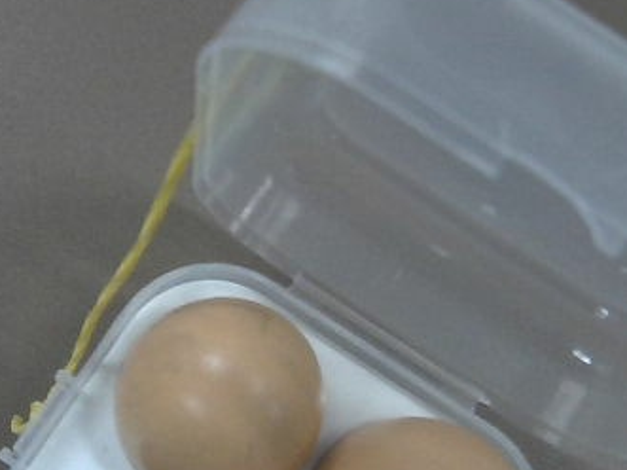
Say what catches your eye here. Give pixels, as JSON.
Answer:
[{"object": "yellow string", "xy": [127, 271]}]

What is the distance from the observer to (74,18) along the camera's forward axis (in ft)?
0.783

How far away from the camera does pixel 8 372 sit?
0.207 m

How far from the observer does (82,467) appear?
0.576ft

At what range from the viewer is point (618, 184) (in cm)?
19.2

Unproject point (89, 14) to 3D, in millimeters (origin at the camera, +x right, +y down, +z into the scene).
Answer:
(-61, -61, 240)

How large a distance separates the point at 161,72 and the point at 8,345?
8.4cm

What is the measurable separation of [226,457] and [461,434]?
0.046m

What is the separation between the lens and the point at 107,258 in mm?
220

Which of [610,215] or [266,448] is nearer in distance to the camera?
[266,448]

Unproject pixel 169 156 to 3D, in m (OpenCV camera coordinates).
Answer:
(-0.038, -0.021, 0.232)

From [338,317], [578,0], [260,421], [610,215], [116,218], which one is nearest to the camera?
[260,421]

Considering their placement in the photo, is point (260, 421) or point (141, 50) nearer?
point (260, 421)

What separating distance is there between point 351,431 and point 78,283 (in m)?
0.079

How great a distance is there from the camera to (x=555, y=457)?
0.229 metres

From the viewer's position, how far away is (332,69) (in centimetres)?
16.9

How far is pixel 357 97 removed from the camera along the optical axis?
0.572ft

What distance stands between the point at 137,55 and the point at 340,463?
0.414 ft
